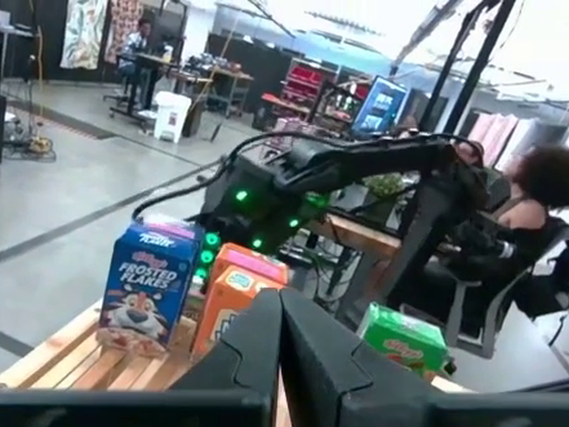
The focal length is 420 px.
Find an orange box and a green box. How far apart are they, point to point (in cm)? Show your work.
Orange box: at (239, 257), depth ≈ 41.5 cm
Green box: at (400, 336), depth ≈ 37.8 cm
Offset across the image ≈ 16.2 cm
Depth offset = 41.5 − 37.8 = 3.7 cm
Total distance = √(offset across the image² + depth offset²) = √(16.2² + 3.7²) = 16.6 cm
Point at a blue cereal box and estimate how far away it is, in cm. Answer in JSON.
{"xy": [156, 249], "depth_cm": 39.0}
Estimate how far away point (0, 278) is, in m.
2.11
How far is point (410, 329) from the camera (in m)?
0.38
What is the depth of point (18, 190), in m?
3.12
